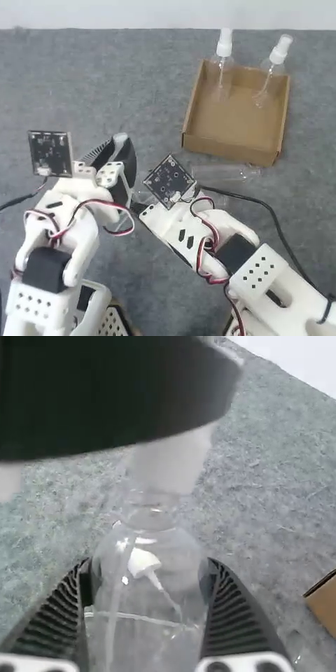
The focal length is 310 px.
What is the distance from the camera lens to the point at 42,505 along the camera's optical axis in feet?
0.82

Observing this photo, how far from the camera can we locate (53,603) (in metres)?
0.10

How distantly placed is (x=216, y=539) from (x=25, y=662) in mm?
201

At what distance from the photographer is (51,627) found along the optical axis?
87mm

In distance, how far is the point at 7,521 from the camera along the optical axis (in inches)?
9.58

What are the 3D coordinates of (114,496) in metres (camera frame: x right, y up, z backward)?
(-0.045, 0.006, -0.264)

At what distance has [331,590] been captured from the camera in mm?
206

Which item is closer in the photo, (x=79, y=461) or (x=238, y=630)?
(x=238, y=630)

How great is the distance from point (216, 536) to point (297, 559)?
6.7cm

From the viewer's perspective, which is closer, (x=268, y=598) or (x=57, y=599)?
(x=57, y=599)

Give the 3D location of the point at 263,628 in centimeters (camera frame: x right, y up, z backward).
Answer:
(2.7, -3.5, -8.9)

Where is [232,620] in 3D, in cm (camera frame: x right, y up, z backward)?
(1.9, -3.5, -9.5)

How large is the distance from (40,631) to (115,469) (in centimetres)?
20.7

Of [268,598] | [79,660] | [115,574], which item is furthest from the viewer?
[268,598]

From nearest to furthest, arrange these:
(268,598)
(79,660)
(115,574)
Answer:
(79,660) → (115,574) → (268,598)

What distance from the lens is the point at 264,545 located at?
10.28 inches

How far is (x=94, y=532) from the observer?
9.55 inches

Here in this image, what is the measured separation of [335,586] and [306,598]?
0.113ft

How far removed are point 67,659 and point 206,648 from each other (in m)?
0.04

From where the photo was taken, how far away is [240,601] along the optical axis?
4.06 inches

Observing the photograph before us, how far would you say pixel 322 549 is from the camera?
0.871ft

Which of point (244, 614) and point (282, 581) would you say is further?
point (282, 581)

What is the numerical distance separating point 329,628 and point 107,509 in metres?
0.18
